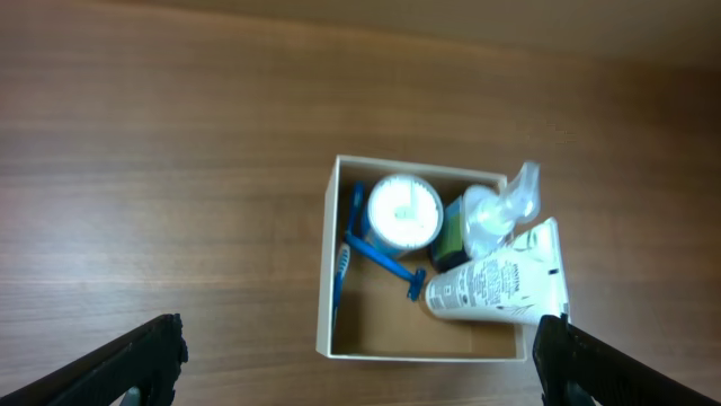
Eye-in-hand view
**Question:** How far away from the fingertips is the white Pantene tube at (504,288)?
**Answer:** 22.3 centimetres.

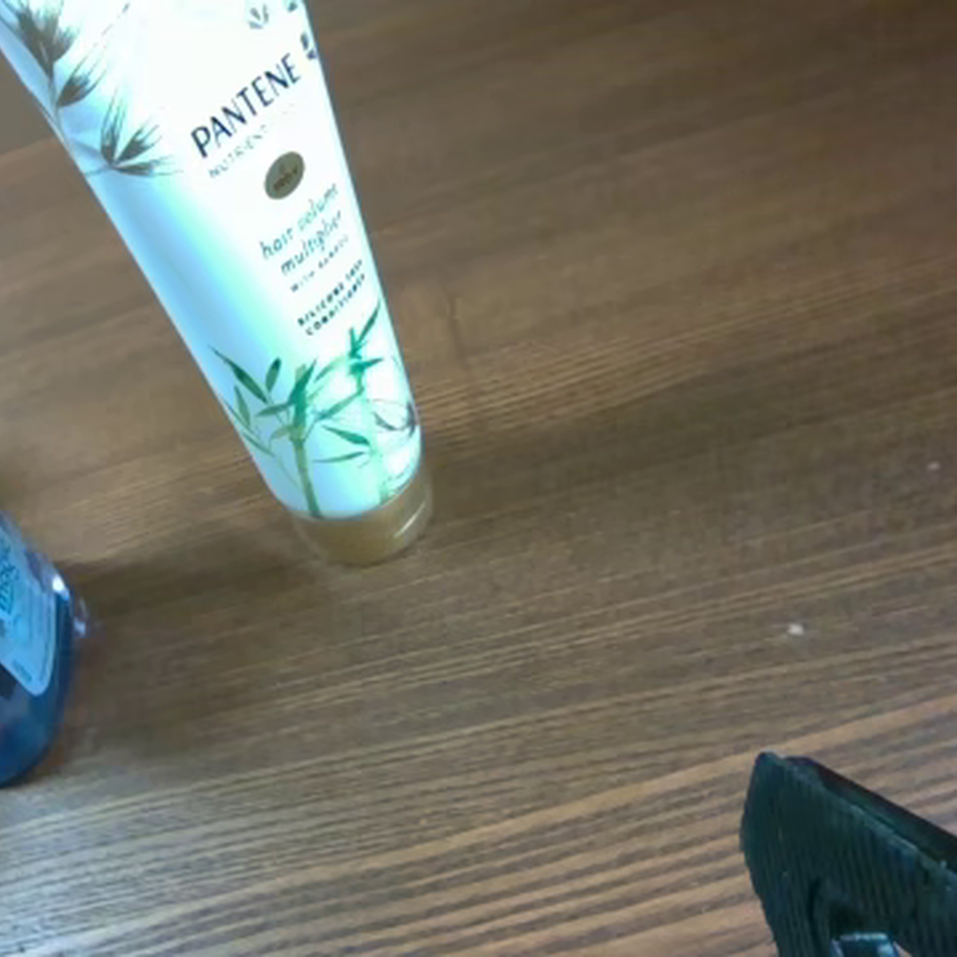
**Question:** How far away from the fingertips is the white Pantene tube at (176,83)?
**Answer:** 12.3 centimetres.

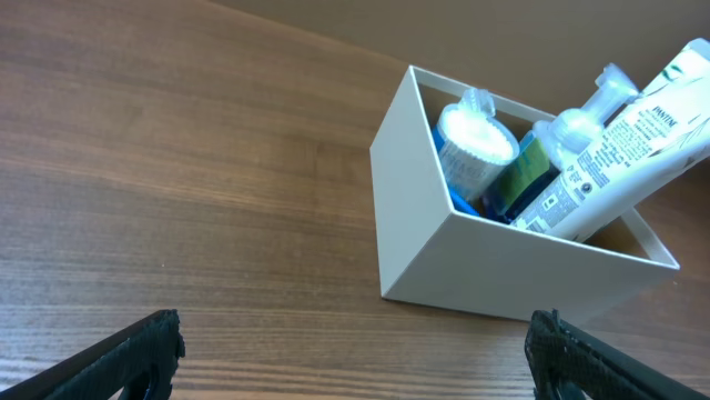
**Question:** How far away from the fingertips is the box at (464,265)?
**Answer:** 16.2 centimetres.

